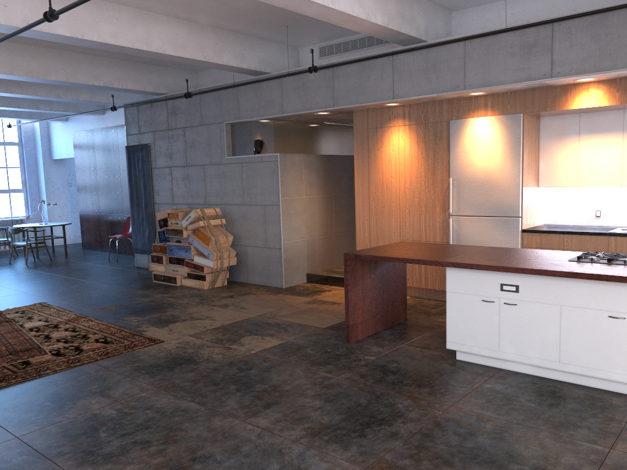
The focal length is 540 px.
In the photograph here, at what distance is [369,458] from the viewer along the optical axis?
11.1 feet

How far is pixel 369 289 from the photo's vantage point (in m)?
5.93

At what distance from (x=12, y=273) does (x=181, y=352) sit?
24.0 feet

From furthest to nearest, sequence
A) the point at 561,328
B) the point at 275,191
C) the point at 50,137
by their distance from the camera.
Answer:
the point at 50,137
the point at 275,191
the point at 561,328

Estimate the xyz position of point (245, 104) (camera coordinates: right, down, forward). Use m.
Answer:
(-1.49, -2.30, 8.80)

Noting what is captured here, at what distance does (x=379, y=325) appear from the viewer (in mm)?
6131

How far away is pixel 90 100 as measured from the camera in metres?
11.3

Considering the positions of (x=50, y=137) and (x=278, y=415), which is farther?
(x=50, y=137)

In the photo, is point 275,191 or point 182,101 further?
point 182,101

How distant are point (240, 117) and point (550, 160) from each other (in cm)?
485

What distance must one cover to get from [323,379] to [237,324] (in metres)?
2.21

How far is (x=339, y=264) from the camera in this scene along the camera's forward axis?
9815mm

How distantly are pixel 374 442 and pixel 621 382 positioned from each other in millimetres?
2097

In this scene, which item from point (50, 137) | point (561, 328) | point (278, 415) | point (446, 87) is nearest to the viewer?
point (278, 415)

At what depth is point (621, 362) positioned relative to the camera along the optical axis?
417 cm

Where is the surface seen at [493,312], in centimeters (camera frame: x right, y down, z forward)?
(138, 58, 478)

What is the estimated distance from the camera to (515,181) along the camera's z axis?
6.61m

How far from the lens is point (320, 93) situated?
779 centimetres

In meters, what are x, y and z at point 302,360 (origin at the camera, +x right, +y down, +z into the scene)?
(-0.32, 1.10, 5.22)

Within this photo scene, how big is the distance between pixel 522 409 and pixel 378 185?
4.52 m

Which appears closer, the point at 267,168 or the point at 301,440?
the point at 301,440

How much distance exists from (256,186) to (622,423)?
6.46 metres

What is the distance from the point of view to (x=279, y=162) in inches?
333
